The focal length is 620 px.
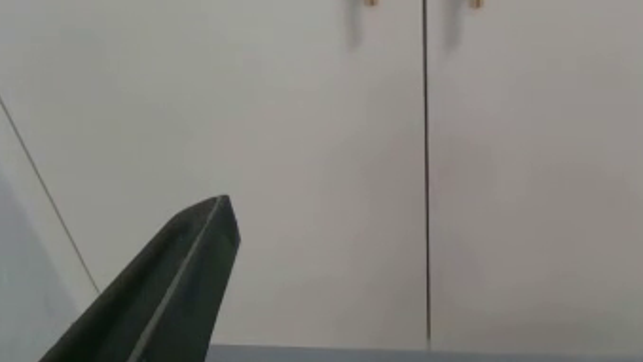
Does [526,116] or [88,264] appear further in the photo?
[88,264]

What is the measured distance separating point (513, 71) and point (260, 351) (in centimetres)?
55.2

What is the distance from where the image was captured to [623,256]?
61.4 cm

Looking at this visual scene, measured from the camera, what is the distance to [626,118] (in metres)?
0.526

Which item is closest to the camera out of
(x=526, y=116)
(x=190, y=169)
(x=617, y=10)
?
(x=617, y=10)

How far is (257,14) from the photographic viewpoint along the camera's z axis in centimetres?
54.3

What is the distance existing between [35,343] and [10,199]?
16.4 cm

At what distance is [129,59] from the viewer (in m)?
0.589

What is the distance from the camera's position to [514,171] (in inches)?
22.85

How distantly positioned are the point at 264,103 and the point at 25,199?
0.982 feet

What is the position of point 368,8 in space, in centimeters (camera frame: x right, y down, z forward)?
(4.1, -14.0, 52.0)

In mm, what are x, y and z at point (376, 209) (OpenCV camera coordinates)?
(59, 31, 638)

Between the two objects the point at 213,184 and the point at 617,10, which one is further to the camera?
the point at 213,184

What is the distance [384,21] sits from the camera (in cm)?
52.5

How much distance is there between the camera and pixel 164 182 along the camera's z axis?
663 mm

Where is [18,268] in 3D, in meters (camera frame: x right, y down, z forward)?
(-0.321, 0.096, 0.709)

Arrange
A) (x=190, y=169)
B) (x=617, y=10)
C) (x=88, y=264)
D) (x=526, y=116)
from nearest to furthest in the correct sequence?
1. (x=617, y=10)
2. (x=526, y=116)
3. (x=190, y=169)
4. (x=88, y=264)

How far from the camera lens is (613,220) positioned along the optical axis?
592 millimetres

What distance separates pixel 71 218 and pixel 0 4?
23.1 cm

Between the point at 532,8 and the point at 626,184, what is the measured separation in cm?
20.4

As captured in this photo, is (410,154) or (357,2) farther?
(410,154)

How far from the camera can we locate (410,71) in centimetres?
54.5

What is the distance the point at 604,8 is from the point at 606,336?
0.407 metres
